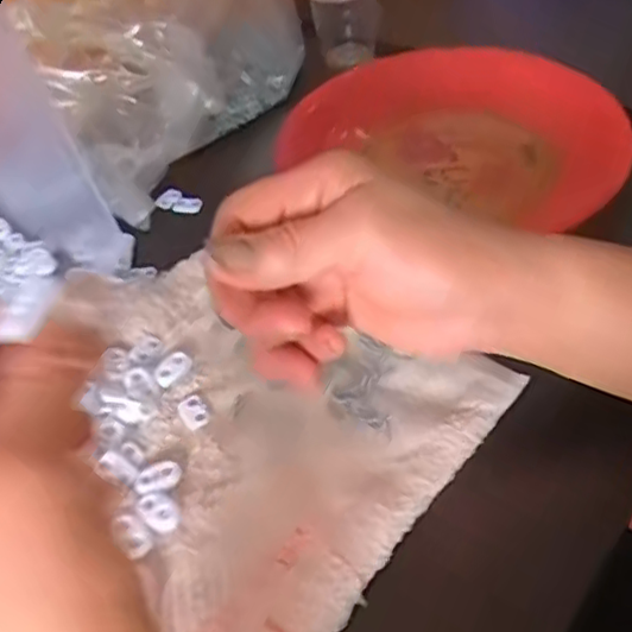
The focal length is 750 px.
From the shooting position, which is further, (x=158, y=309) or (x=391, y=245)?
(x=158, y=309)

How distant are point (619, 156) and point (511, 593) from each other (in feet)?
0.970

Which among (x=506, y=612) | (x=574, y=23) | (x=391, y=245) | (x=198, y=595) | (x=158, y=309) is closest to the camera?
(x=391, y=245)

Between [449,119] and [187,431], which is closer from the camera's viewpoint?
[187,431]

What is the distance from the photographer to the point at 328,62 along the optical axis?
1.974 ft

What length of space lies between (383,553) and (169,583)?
92 millimetres

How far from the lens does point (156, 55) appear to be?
20.67 inches

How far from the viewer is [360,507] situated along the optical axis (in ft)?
1.073

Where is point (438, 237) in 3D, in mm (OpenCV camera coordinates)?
(46, -30, 277)

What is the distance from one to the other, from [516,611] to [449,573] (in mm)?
47

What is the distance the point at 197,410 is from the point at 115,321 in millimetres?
78

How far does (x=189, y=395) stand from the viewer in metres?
0.388

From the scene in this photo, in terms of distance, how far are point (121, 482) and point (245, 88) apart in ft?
1.079

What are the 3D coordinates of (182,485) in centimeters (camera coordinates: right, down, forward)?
(-6.2, 7.9, 35.4)

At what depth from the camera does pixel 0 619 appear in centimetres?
17.5

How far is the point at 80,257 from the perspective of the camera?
0.476 meters

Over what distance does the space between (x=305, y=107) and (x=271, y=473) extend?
0.897ft

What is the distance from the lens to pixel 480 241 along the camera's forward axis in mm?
281

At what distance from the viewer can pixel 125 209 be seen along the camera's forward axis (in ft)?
1.534

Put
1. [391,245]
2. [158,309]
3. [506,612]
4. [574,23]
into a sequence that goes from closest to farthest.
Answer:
[391,245] < [158,309] < [506,612] < [574,23]

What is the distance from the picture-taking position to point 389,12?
1.196 m

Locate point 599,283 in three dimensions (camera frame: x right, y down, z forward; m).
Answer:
(0.115, -0.013, 0.299)

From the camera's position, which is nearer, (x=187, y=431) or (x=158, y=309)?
(x=187, y=431)
